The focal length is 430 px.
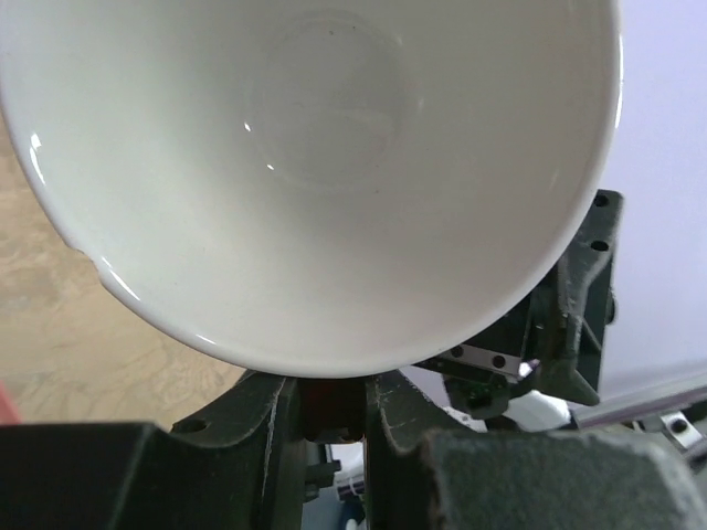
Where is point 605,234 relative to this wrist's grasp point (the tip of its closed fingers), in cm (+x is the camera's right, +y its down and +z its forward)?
(11.2, -3.9, 3.3)

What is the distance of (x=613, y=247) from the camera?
0.18 metres

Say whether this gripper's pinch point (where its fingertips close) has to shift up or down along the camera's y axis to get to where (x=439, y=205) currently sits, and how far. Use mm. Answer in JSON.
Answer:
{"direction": "up", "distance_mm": 42}

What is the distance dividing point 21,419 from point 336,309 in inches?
14.82

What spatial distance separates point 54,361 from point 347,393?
15.69 inches

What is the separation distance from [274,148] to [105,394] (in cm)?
40.2

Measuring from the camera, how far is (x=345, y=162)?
0.14 m

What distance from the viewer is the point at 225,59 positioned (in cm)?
12.8

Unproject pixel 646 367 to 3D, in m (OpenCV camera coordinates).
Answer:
(0.500, 0.172, 0.744)

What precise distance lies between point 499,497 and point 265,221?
0.356 ft

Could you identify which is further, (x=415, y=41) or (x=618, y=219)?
(x=618, y=219)

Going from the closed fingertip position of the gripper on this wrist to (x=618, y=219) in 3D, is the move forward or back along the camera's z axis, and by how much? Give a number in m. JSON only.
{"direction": "forward", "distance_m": 0.040}

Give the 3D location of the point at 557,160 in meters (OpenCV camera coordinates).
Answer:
(0.047, -0.026, 0.103)

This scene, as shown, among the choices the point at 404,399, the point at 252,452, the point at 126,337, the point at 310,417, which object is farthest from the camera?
the point at 126,337

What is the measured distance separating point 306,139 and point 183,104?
0.04m

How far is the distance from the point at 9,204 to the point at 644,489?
51.6 cm

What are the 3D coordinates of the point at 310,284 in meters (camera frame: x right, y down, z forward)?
(-0.013, 0.004, 0.114)

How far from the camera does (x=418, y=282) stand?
111 millimetres

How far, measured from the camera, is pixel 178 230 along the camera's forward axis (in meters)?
0.11

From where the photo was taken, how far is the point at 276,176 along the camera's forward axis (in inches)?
5.48

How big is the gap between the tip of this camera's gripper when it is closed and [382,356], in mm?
55

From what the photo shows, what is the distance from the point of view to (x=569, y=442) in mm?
33

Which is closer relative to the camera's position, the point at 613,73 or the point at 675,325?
the point at 613,73

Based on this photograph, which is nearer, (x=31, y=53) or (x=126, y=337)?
(x=31, y=53)

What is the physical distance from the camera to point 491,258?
4.07 inches

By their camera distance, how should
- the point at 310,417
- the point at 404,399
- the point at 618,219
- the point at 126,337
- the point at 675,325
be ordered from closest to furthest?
the point at 404,399, the point at 310,417, the point at 618,219, the point at 126,337, the point at 675,325

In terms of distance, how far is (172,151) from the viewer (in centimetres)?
11.6
